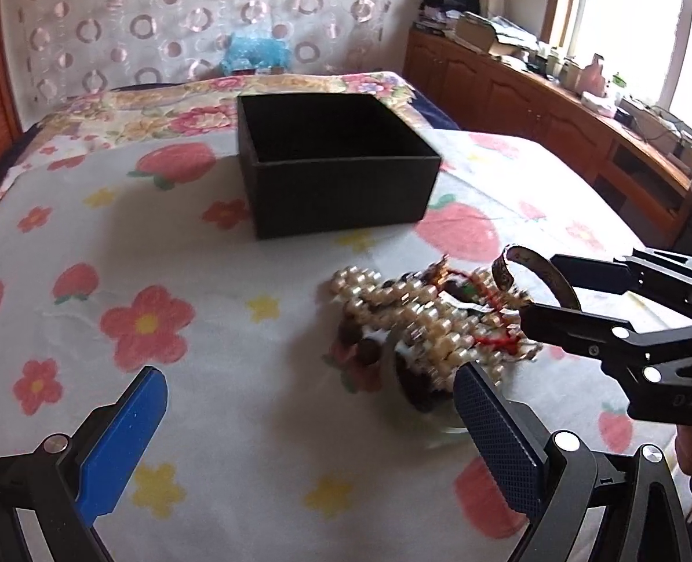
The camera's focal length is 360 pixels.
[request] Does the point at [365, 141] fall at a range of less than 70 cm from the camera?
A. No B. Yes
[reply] B.
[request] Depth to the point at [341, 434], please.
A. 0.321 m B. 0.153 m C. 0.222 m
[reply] B.
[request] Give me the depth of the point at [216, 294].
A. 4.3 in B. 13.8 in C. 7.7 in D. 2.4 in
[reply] C.
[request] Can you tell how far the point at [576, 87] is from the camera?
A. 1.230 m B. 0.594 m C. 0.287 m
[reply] A.
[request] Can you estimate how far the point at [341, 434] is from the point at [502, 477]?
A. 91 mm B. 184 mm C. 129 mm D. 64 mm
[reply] A.
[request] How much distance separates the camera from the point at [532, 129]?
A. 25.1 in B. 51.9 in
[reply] B.
